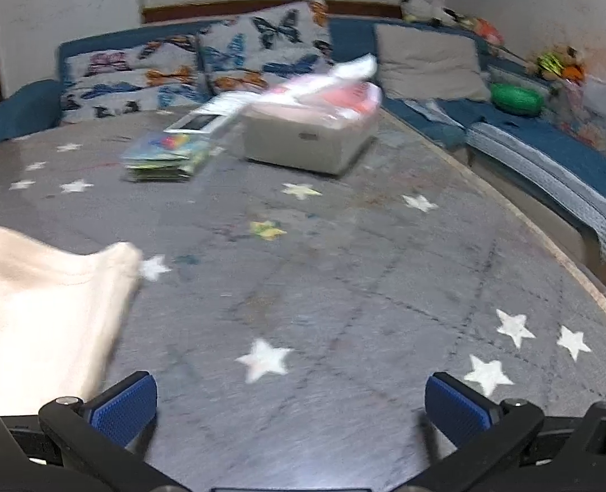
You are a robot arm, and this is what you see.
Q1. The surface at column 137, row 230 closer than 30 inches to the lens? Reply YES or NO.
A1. YES.

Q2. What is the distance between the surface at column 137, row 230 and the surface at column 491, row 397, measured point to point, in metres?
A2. Roughly 0.230 metres in a straight line.

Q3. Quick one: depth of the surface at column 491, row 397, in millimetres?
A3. The depth is 158 millimetres.

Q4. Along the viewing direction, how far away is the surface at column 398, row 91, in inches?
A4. Estimated at 74.8 inches.

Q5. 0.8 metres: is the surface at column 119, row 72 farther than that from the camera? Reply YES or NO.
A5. YES.

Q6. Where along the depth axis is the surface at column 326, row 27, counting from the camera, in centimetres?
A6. Roughly 178.7 centimetres from the viewpoint.

